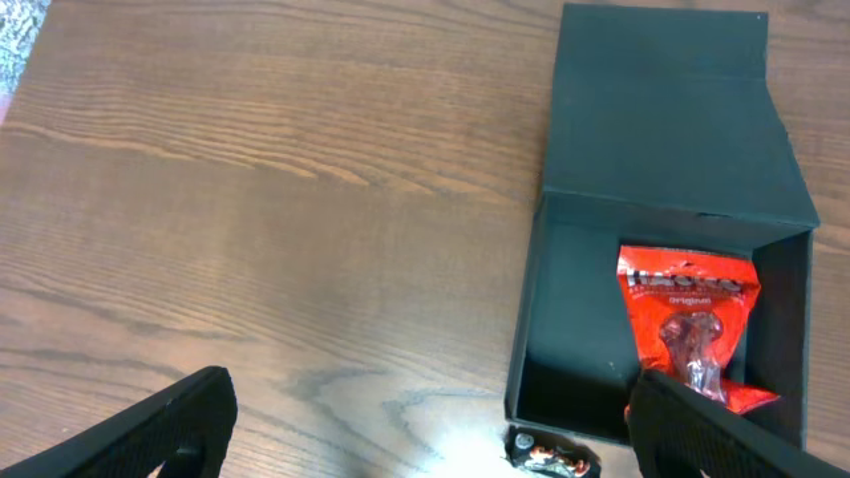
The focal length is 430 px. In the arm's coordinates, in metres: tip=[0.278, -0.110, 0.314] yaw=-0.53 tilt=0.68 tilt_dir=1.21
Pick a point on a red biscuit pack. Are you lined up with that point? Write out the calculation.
Red biscuit pack: pixel (688, 290)
Going straight down, the gripper lands at: (469, 349)
Gap right in the image ≈ 0.184 m
Gap up in the image ≈ 0.052 m
Image right, in the arm's axes = (cos(yaw), sin(yaw)) = (cos(-0.53), sin(-0.53)) = (0.863, -0.506)
Image up, in the arm's axes = (-sin(yaw), cos(yaw)) = (0.506, 0.863)
Move = gap right * image right + gap up * image up = 0.184 * (0.863, -0.506) + 0.052 * (0.506, 0.863) = (0.185, -0.048) m
New position = tip + move = (0.278, -0.110) + (0.185, -0.048) = (0.463, -0.158) m
Length of the move = sqrt(0.185^2 + (-0.048)^2) = 0.191 m
Lined up (within 0.02 m)? 0.191 >= 0.02, so no
